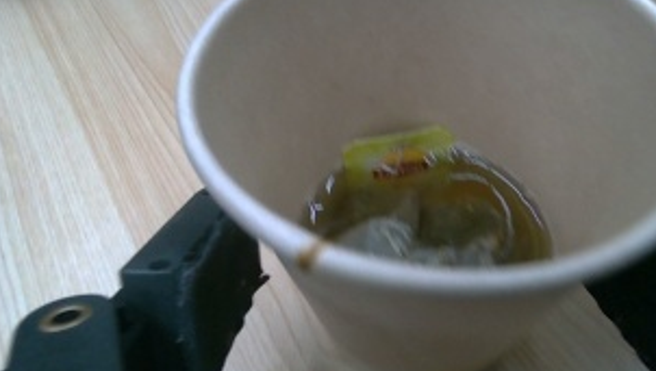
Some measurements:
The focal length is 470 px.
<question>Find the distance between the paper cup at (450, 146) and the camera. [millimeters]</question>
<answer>101 millimeters</answer>
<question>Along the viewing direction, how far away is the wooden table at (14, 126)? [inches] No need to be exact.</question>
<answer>8 inches</answer>
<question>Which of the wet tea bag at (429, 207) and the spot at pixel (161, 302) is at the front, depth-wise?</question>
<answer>the spot at pixel (161, 302)</answer>
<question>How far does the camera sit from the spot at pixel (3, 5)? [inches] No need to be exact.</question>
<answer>10 inches</answer>
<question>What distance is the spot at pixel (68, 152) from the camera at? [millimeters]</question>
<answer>179 millimeters</answer>
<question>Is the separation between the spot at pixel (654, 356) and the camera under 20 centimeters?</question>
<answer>yes</answer>
